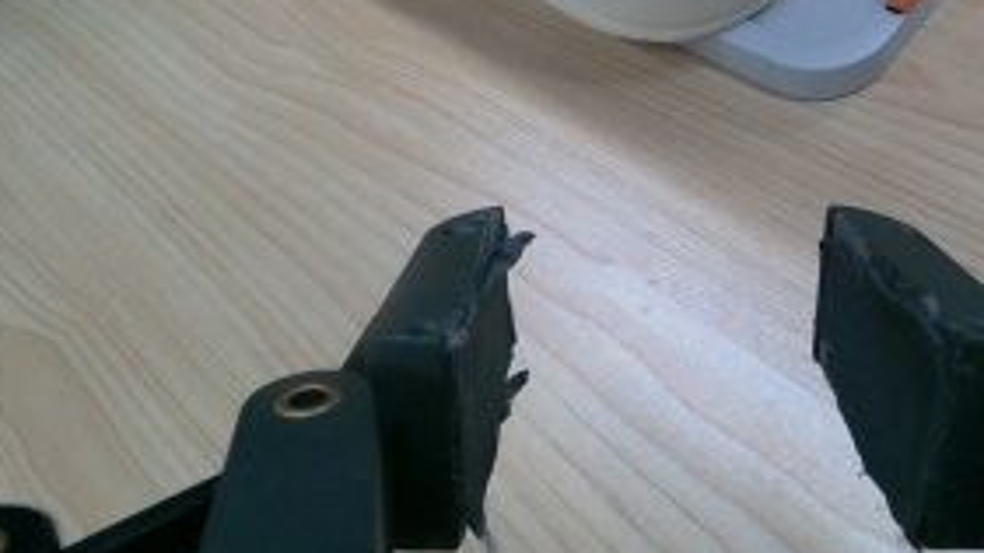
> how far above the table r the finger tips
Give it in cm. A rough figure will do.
~8 cm
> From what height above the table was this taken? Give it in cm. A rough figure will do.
~18 cm
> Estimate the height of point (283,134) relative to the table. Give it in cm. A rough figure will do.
~0 cm
